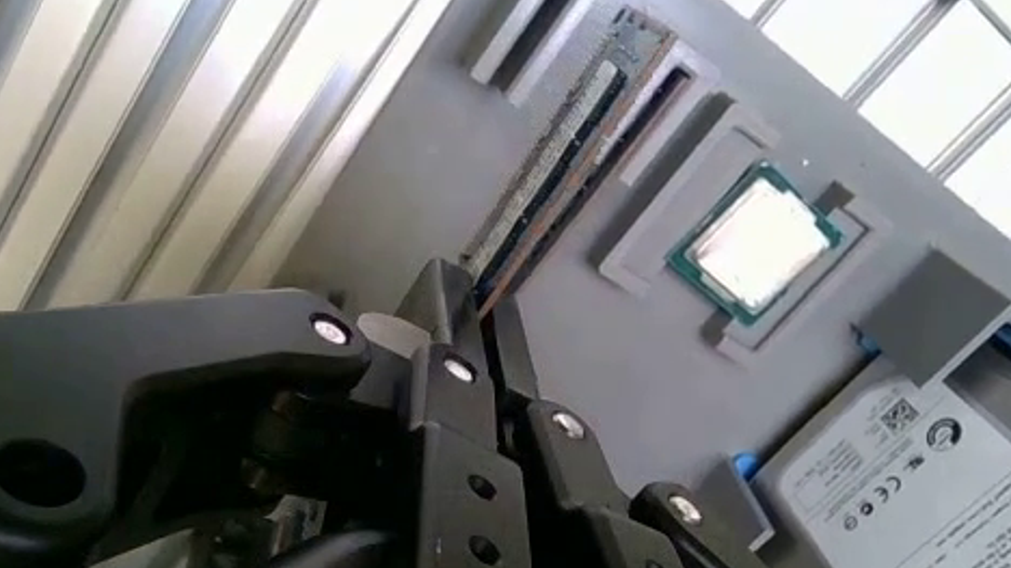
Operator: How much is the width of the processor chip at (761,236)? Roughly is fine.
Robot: approx. 4cm
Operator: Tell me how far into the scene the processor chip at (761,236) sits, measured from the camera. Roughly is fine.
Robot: approx. 24cm
